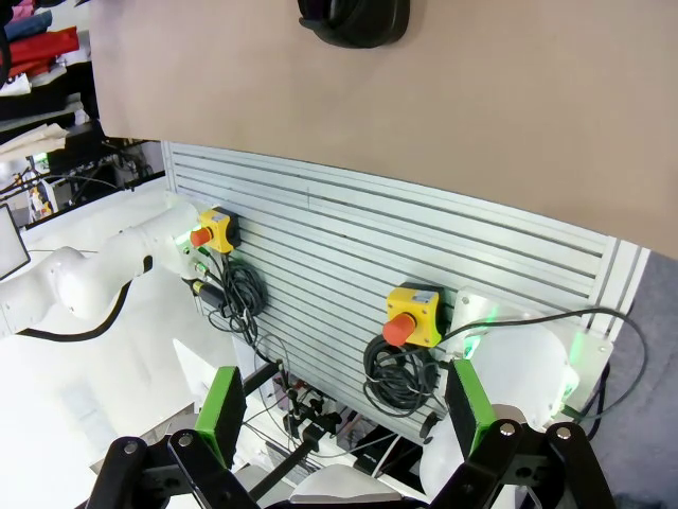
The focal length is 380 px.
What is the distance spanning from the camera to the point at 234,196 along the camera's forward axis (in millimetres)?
805

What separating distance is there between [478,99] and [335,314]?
540 millimetres

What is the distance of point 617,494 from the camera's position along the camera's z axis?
1272 millimetres

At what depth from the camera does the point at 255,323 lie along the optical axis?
92.9 cm

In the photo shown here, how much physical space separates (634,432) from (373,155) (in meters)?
1.626

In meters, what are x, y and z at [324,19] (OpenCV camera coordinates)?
(-0.010, -0.177, 0.242)

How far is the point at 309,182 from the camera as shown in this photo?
65.1 cm

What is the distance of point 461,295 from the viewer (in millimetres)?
547

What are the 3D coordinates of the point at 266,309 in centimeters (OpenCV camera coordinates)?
(-17.6, 11.2, 91.6)

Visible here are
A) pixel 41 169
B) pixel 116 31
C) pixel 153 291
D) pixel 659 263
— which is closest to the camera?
pixel 116 31

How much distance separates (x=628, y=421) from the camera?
45.07 inches

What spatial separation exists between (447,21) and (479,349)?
1.341 feet

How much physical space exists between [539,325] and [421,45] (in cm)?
38.3

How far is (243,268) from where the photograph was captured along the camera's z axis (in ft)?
2.855

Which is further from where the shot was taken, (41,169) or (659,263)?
(41,169)

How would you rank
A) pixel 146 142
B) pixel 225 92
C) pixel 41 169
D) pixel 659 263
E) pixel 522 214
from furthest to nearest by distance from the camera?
pixel 146 142
pixel 41 169
pixel 659 263
pixel 225 92
pixel 522 214

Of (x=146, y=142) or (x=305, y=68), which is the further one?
(x=146, y=142)

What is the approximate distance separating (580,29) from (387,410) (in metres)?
0.748

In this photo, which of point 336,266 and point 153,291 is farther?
point 153,291

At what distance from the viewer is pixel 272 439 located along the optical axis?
975 mm

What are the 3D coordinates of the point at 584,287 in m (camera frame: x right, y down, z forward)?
(0.315, 0.032, 0.423)

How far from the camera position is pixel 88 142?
240.6 centimetres

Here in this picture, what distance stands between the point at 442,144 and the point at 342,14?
0.492ft
